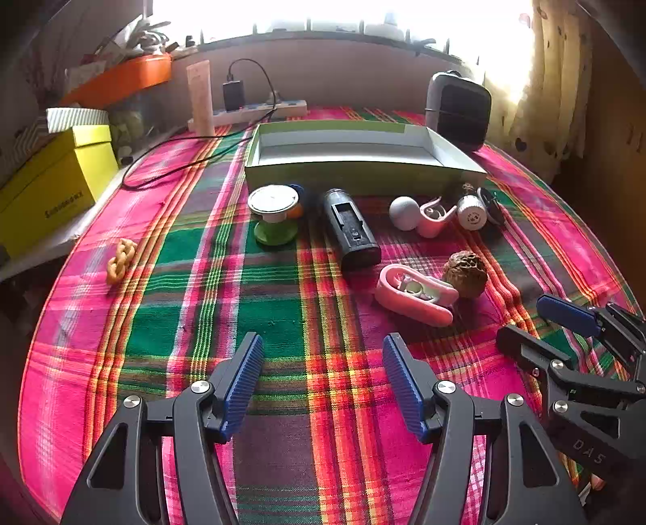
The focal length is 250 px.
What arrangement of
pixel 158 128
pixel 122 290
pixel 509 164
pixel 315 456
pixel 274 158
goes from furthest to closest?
pixel 158 128, pixel 509 164, pixel 274 158, pixel 122 290, pixel 315 456

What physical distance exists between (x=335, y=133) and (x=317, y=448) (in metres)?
0.339

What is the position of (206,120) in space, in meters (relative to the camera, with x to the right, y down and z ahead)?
(-0.198, -0.261, 0.329)

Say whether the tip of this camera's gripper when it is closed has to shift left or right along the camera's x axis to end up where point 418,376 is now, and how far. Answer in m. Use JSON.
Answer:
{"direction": "right", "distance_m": 0.035}

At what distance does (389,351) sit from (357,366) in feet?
0.070

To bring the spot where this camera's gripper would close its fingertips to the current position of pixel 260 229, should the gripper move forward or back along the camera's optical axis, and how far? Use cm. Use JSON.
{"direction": "forward", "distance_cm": 4.6}

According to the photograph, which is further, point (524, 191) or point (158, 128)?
point (158, 128)

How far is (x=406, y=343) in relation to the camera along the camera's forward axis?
0.413 feet

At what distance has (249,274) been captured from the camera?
0.510ft

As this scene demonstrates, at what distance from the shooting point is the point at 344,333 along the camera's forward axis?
0.130m

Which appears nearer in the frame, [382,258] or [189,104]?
[382,258]

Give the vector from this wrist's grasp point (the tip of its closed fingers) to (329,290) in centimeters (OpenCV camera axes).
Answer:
(0.4, -2.5, 1.9)

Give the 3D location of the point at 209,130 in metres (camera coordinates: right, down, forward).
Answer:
(-0.196, -0.249, 0.345)

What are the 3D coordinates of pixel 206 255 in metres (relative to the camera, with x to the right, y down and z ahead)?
(-0.086, -0.014, 0.168)

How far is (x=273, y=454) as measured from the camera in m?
0.088

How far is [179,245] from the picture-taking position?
17.5 cm

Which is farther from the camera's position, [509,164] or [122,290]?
[509,164]

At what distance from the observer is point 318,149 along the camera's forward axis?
29.1cm

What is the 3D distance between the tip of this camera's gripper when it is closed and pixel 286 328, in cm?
2.0

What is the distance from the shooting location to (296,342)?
126mm

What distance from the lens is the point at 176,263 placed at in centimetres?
16.2

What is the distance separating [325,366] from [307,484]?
0.060 m

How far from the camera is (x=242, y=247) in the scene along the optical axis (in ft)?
0.566

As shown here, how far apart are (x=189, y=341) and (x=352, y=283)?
104mm

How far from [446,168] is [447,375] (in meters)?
0.183

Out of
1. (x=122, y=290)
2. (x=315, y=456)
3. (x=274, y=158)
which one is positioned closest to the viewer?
(x=315, y=456)

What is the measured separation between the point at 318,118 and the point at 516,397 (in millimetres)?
508
